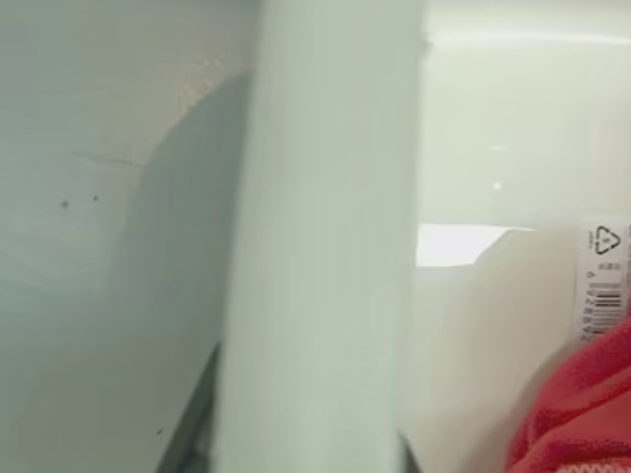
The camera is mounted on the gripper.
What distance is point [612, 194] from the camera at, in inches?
Approx. 8.3in
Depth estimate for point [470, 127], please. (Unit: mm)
Approx. 206mm
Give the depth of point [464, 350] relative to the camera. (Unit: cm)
Approx. 19.7cm
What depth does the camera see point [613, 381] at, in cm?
Approx. 18.6cm
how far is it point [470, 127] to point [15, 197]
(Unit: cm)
Approx. 11.1cm
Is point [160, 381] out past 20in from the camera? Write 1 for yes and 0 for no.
0
